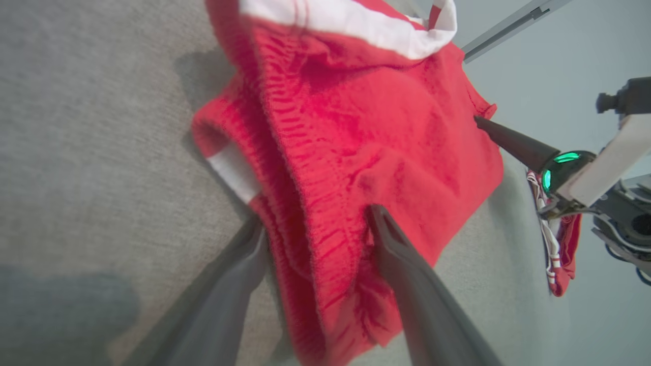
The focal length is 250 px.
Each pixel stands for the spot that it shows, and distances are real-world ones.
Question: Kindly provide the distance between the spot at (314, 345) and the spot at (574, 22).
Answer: around 95.2 cm

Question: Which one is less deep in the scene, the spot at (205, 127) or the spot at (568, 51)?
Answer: the spot at (205, 127)

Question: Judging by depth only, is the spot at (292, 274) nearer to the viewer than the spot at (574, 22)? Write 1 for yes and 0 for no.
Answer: 1

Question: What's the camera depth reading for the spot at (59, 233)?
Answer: around 6.1 cm

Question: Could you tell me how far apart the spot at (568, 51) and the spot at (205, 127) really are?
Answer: around 99.9 cm

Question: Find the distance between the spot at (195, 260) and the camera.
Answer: around 7.9 cm

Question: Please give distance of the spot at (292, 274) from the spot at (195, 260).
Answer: around 3.4 cm

